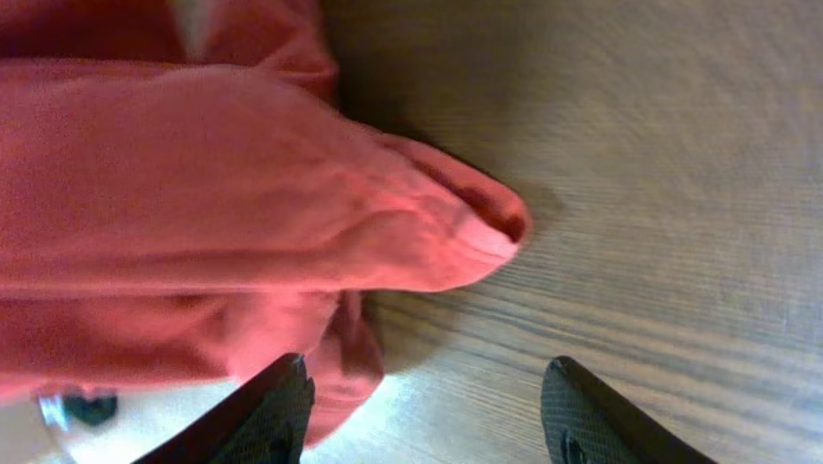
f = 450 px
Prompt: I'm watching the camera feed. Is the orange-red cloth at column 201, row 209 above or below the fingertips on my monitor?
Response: Above

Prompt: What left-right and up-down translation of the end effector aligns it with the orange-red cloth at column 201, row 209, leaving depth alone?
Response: Left by 73 mm / up by 11 mm

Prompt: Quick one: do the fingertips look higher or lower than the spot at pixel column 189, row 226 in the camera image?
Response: Lower

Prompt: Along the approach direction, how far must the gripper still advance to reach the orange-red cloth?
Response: Roughly 61 mm

